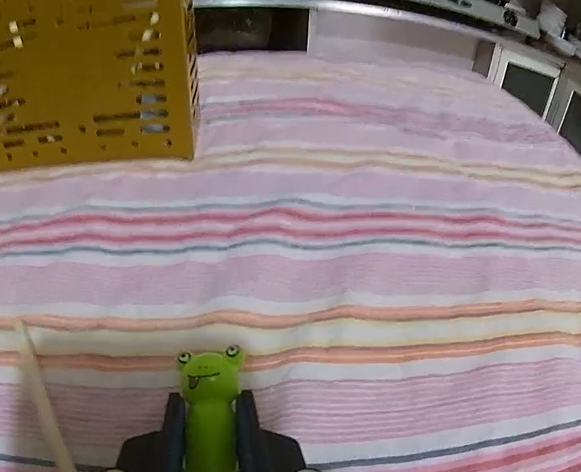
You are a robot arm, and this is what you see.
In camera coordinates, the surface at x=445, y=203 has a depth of 0.240m.
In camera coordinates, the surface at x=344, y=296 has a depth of 0.178m.
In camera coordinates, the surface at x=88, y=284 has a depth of 0.170m.
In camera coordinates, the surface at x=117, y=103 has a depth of 0.230m.
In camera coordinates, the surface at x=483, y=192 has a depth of 0.256m.
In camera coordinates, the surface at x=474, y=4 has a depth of 1.003m.
